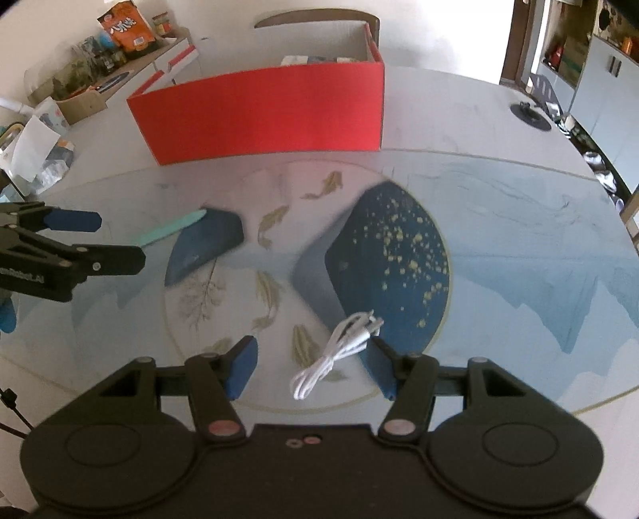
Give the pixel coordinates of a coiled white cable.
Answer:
[340, 347]

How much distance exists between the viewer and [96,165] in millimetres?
376

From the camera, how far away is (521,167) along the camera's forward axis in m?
0.284

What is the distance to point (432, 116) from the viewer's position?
34.4 centimetres

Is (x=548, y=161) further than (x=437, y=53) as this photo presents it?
No

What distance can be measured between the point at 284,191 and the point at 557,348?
289 mm

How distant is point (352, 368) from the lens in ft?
0.629

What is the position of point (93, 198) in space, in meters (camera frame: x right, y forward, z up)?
(-0.312, 0.326, 0.106)

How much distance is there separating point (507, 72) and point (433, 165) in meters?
3.041

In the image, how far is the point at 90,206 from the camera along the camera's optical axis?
0.318 m

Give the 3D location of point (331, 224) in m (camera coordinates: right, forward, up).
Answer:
(0.016, 0.256, 0.042)

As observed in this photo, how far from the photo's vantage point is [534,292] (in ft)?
0.670

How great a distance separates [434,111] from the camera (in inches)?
13.80

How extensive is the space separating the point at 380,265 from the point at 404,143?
0.575 feet

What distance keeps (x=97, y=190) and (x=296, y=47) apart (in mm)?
367

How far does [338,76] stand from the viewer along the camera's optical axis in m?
0.227

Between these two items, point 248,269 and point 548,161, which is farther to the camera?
point 548,161

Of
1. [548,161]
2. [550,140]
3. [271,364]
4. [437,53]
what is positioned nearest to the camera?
[271,364]
